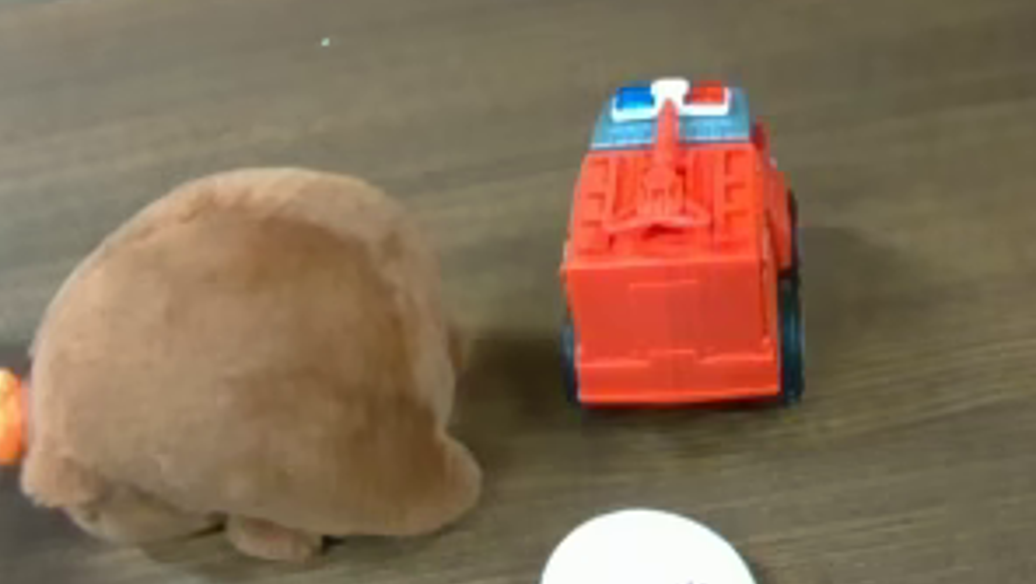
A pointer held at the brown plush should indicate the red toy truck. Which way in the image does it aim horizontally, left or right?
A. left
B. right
B.
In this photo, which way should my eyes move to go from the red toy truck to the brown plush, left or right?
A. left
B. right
A.
